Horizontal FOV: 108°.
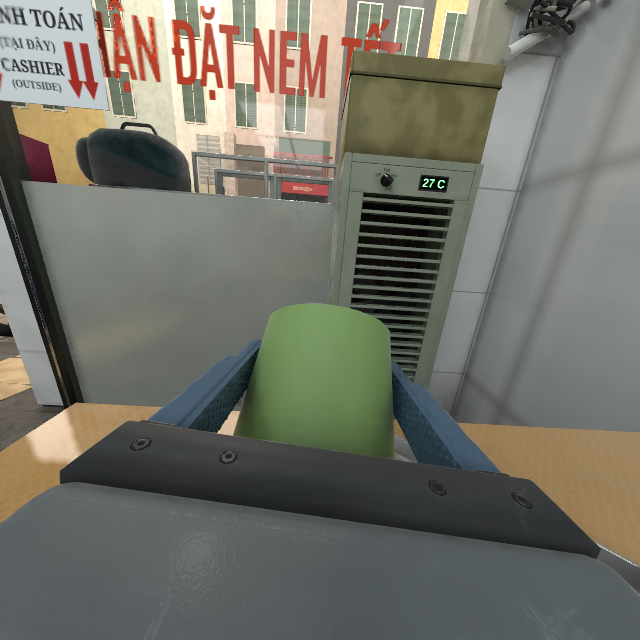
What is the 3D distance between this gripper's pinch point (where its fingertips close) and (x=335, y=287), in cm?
51.7

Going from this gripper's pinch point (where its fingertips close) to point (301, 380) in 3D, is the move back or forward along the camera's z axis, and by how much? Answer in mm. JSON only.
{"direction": "back", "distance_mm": 78}

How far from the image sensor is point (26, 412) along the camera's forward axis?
121.1 centimetres

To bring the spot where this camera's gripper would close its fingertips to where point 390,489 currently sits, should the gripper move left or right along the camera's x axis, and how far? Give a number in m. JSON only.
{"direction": "right", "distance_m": 0.016}

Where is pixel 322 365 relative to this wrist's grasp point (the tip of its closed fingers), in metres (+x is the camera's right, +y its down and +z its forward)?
(-0.001, -0.012, -0.075)

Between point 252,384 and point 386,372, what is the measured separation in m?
0.087

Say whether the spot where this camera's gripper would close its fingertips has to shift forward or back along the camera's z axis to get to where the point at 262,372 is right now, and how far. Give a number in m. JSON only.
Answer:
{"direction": "back", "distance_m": 0.062}

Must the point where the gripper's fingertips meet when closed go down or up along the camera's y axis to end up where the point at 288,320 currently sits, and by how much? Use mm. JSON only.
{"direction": "up", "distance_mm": 37}

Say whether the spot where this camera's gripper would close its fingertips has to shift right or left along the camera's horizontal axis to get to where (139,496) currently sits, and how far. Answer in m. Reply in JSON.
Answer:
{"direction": "left", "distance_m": 0.041}

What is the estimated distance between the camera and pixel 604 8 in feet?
2.131

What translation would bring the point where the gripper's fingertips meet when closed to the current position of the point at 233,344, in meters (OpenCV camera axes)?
(-0.413, 0.079, 0.887)

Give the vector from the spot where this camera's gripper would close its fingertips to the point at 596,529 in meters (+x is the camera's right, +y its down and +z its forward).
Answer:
(0.246, 0.150, 0.001)

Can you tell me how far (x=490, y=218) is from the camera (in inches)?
36.02

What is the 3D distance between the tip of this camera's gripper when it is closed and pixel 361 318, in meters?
0.072

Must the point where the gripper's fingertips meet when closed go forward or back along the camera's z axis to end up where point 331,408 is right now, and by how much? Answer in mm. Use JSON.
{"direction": "back", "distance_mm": 85}

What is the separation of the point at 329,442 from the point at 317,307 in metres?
0.077

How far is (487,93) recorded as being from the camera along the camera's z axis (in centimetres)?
58.4

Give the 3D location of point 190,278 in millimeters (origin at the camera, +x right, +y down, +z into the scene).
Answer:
(-561, -180, 995)

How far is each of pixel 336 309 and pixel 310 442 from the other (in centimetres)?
7.6

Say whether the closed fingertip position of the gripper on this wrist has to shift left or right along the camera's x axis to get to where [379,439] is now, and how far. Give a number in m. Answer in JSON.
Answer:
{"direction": "right", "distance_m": 0.030}
